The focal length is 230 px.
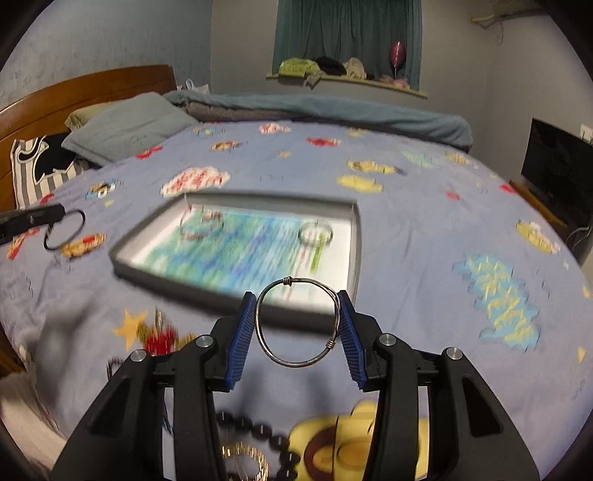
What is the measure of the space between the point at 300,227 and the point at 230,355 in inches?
10.06

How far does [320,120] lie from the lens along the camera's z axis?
106.0cm

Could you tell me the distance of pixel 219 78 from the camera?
1.912 m

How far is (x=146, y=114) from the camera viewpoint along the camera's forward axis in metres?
0.851

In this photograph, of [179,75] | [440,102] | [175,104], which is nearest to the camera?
[175,104]

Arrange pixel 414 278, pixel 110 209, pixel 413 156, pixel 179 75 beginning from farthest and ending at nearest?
pixel 179 75, pixel 413 156, pixel 110 209, pixel 414 278

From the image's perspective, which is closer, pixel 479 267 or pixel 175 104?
pixel 479 267

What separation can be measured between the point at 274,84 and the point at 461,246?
2341 millimetres

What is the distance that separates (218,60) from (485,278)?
2.759 m

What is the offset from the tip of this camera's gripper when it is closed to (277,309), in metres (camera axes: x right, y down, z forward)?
(-0.014, 0.016, 0.046)

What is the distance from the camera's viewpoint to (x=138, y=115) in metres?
0.808

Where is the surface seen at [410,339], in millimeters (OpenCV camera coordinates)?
(104, 87, 172)

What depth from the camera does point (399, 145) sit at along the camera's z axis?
79.4 cm

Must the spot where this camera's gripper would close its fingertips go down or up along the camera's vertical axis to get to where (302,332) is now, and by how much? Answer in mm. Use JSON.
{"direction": "down", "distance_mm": 40}

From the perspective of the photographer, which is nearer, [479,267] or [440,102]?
[479,267]

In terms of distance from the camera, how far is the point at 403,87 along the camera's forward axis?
1.705m

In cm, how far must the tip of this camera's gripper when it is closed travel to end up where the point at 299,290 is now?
9.8

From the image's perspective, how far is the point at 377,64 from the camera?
196.1 centimetres

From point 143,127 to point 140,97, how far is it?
1.110 ft

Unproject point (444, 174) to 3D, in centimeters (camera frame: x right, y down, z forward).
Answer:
(44.5, -20.3, 54.4)

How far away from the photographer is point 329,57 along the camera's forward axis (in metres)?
1.873

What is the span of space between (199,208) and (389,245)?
30.9cm

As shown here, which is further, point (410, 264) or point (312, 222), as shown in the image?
point (312, 222)

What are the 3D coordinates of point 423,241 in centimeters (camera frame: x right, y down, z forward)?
(18.4, -0.1, 28.7)

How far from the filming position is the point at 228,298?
183 mm

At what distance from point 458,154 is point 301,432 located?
1158 millimetres

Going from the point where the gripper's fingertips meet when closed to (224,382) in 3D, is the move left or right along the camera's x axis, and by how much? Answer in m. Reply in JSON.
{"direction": "left", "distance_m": 0.023}
